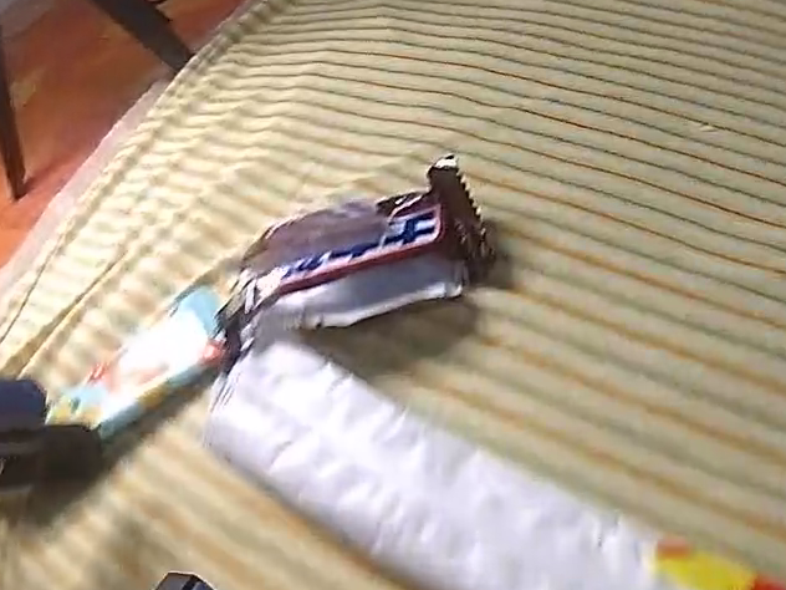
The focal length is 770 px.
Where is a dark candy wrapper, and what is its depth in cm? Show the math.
Location: (358, 259)
Edge pixels: (226, 316), (479, 215)
Apparent span = sqrt((479 - 226)^2 + (316 - 215)^2) = 272 px
True span ≈ 8.3 cm
Distance = focal length * true span / apparent span = 770 * 8.3 / 272 = 23.5 cm
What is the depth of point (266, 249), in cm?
22.9
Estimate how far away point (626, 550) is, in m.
0.161
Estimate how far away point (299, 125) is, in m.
0.294
